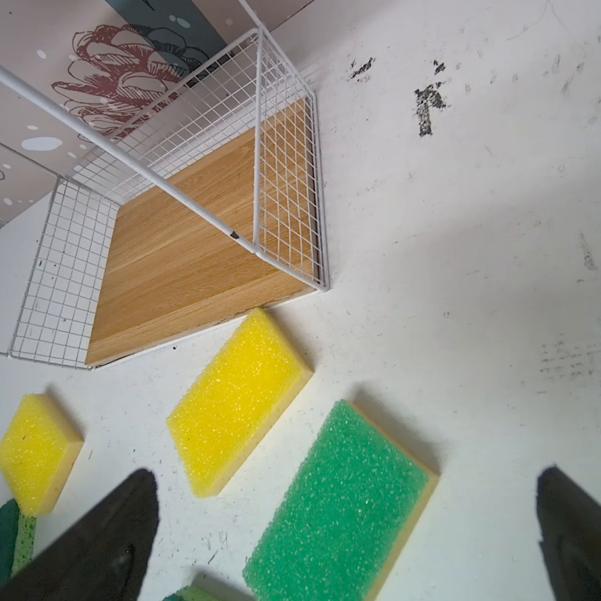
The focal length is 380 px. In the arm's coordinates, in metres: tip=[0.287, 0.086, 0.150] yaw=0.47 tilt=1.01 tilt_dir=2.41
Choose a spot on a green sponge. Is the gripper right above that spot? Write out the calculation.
Green sponge: at (335, 535)
Spot straight below the gripper: (472, 474)
Gap right in the image: about -0.074 m
Gap up in the image: about -0.029 m
Image right, in the arm's axes = (cos(yaw), sin(yaw)) = (cos(0.47), sin(0.47)) = (0.892, 0.453)
Image up, in the arm's axes = (-sin(yaw), cos(yaw)) = (-0.453, 0.892)
Move = gap right * image right + gap up * image up = -0.074 * (0.892, 0.453) + (-0.029) * (-0.453, 0.892) = (-0.053, -0.059) m
Goal = tip + move = (0.287, 0.086) + (-0.053, -0.059) = (0.234, 0.027) m
Length of the move = sqrt((-0.053)^2 + (-0.059)^2) = 0.079 m
Lined up (within 0.02 m)? 0.079 >= 0.02, so no
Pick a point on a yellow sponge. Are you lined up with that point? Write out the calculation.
Yellow sponge: at (256, 375)
Spot straight below the gripper: (472, 474)
Gap right in the image: about -0.141 m
Gap up in the image: about 0.059 m
Image right, in the arm's axes = (cos(yaw), sin(yaw)) = (cos(0.47), sin(0.47)) = (0.892, 0.453)
Image up, in the arm's axes = (-sin(yaw), cos(yaw)) = (-0.453, 0.892)
Move = gap right * image right + gap up * image up = -0.141 * (0.892, 0.453) + 0.059 * (-0.453, 0.892) = (-0.152, -0.011) m
Goal = tip + move = (0.287, 0.086) + (-0.152, -0.011) = (0.135, 0.075) m
Length of the move = sqrt((-0.152)^2 + (-0.011)^2) = 0.152 m
Lined up (within 0.02 m)? 0.152 >= 0.02, so no
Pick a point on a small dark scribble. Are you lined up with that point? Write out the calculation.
Small dark scribble: at (430, 98)
Spot straight below the gripper: (472, 474)
Gap right in the image: about 0.004 m
Gap up in the image: about 0.251 m
Image right, in the arm's axes = (cos(yaw), sin(yaw)) = (cos(0.47), sin(0.47)) = (0.892, 0.453)
Image up, in the arm's axes = (-sin(yaw), cos(yaw)) = (-0.453, 0.892)
Move = gap right * image right + gap up * image up = 0.004 * (0.892, 0.453) + 0.251 * (-0.453, 0.892) = (-0.110, 0.226) m
Goal = tip + move = (0.287, 0.086) + (-0.110, 0.226) = (0.177, 0.312) m
Length of the move = sqrt((-0.110)^2 + 0.226^2) = 0.251 m
Lined up (within 0.02 m)? 0.251 >= 0.02, so no
